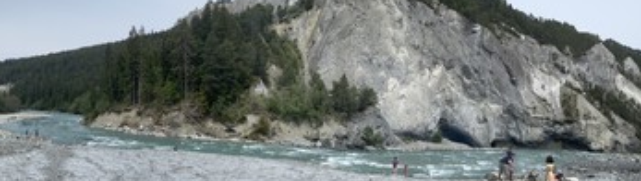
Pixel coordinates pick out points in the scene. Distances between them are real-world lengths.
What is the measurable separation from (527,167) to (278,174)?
1356 inches

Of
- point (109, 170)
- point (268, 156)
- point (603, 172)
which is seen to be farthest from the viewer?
point (268, 156)

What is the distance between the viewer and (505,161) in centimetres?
3820

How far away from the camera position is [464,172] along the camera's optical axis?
55593 mm

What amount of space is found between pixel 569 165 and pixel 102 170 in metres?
40.5

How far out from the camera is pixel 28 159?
3943 cm

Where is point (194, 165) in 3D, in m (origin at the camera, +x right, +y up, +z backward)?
(-7.01, -4.24, -42.28)

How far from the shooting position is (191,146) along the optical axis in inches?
2966

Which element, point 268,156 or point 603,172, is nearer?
point 603,172

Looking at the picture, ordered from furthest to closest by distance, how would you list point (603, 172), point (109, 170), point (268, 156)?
point (268, 156) > point (603, 172) > point (109, 170)

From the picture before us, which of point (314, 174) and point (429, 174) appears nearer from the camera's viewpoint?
point (314, 174)

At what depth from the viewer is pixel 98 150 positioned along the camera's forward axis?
165ft

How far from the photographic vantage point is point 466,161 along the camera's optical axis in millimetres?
72036

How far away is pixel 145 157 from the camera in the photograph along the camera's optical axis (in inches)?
1790

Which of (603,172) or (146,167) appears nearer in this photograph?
(146,167)

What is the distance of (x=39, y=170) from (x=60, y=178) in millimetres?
2686

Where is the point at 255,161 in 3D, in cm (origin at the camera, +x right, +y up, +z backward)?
(-405, -453, -4715)

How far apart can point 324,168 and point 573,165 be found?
27.8 meters

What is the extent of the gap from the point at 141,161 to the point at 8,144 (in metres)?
13.1

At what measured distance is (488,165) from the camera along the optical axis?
66270mm

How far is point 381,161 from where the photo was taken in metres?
65.7

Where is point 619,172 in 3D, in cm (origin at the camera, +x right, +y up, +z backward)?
(2117, -581, -4976)

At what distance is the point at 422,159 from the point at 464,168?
14518 mm
